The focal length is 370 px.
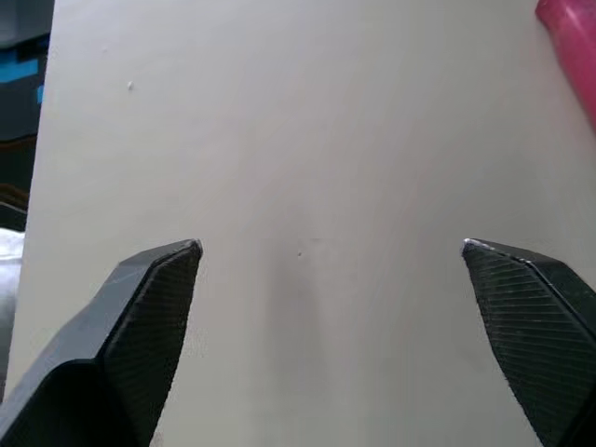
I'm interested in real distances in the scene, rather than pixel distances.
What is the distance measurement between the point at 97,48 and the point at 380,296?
19.8 centimetres

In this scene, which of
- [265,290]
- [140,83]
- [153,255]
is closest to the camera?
[153,255]

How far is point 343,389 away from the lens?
124 mm

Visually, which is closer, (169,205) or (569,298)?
(569,298)

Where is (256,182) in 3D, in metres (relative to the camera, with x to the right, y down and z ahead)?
(-0.018, -0.017, 0.160)

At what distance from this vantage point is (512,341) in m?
0.078

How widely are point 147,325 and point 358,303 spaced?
0.282ft

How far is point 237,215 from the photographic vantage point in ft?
0.510

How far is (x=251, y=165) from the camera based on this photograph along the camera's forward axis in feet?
0.535

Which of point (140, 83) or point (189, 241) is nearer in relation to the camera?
point (189, 241)

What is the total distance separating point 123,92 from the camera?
7.42 inches

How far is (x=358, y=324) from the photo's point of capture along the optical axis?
13.2 centimetres

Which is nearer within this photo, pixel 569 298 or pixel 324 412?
pixel 569 298

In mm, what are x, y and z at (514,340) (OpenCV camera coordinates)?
(46, 25, 77)

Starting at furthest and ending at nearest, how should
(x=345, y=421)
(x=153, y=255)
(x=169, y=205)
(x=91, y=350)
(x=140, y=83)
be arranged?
(x=140, y=83)
(x=169, y=205)
(x=345, y=421)
(x=153, y=255)
(x=91, y=350)

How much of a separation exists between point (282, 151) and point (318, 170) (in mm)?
19

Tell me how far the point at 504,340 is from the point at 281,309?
7.7 centimetres

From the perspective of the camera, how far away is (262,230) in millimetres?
152

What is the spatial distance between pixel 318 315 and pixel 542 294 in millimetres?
80

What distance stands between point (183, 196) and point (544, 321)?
138 millimetres

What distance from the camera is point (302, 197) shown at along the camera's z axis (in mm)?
155

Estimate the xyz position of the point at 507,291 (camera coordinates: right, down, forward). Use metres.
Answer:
(0.046, 0.016, 0.081)

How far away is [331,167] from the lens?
0.517 ft
